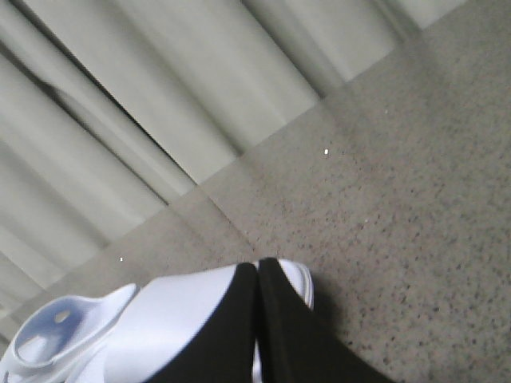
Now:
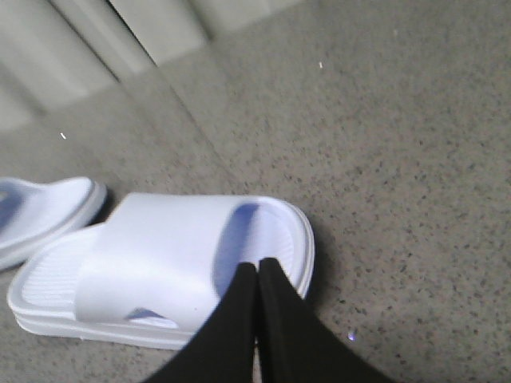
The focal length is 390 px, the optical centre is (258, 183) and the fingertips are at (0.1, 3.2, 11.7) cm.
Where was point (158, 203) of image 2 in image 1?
[179, 280]
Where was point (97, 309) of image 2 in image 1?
[122, 378]
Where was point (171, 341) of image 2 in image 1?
out of view
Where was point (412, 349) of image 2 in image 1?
[416, 372]
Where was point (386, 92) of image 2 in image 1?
[380, 159]
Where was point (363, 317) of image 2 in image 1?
[369, 353]
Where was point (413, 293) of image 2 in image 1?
[413, 320]
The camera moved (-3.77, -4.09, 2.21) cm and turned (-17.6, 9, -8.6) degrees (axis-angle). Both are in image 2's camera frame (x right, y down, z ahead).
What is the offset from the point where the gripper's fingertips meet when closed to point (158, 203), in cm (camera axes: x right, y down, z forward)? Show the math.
Match in image 1: (179, 280)
Lens distortion: small
With the camera's turn undone = (179, 280) rotated by (17.6, -9, 8.6) degrees = (110, 142)
Disparity in y = 142 − 203 = -61 px
Pixels from centre = 142 − 183 = -41 px
Depth = (focal length × move down − pixels from centre × move ahead) ÷ disparity = (390 × (-4.09) − (-41) × 2.21) ÷ (-61) = (-1595.1 − (-90.61)) ÷ (-61) = -1504.49 ÷ (-61) = 24.7 cm
Right of the camera = (x − centre x) × depth ÷ focal length = (158 − 258) × 24.7 ÷ 390 = -6.3 cm
Down from the camera = (y − centre y) × depth ÷ focal length = (203 − 183) × 24.7 ÷ 390 = 1.3 cm
From the fingertips = (right, down, depth) − fingertips = (-6.3, 1.3, 24.7) − (0.1, 3.2, 11.7) = (-6.4, -1.9, 13.0) cm
Between the fingers? no
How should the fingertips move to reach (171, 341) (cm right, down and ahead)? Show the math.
Match in image 1: out of view, so can't triangulate
Depth by eye ≈ 22.2 cm
Right of the camera = (x − centre x) × depth ÷ focal length = (171 − 258) × 22.2 ÷ 390 = -5.0 cm
Down from the camera = (y − centre y) × depth ÷ focal length = (341 − 183) × 22.2 ÷ 390 = 9.0 cm
From the fingertips = (right, down, depth) − fingertips = (-5.0, 9.0, 22.2) − (0.1, 3.2, 11.7) = (-5.1, 5.8, 10.5) cm
Between the fingers? no
